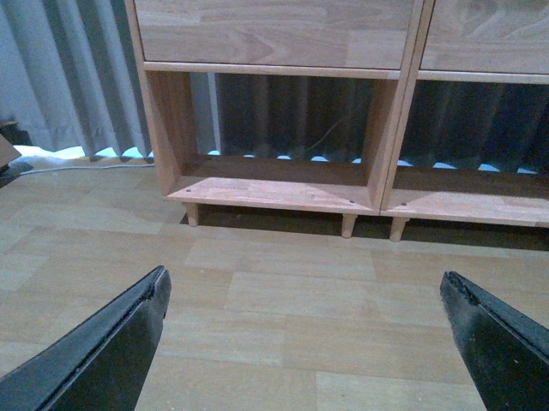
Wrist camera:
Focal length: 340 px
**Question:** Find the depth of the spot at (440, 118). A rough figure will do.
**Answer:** 108 centimeters

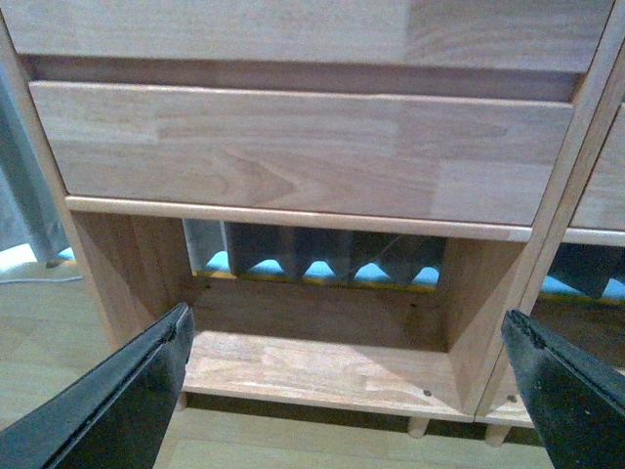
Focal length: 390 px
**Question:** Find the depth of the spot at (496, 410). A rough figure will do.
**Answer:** 62 centimeters

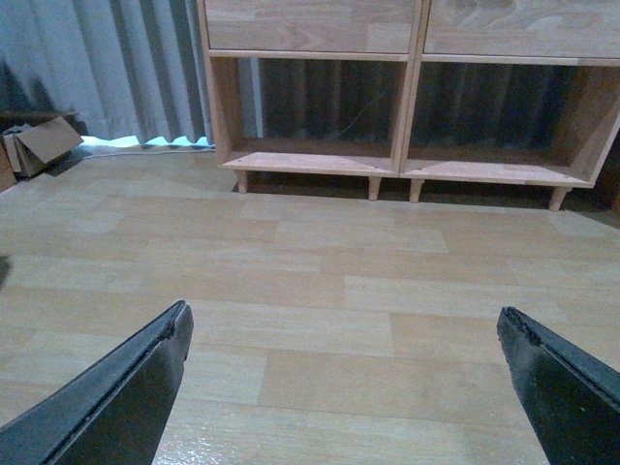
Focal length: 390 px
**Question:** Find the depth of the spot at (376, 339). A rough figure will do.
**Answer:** 78 centimeters

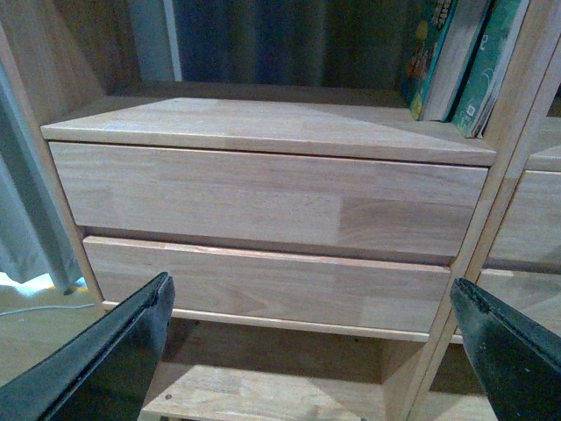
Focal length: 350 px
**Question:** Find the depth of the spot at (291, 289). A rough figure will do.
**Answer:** 53 centimeters

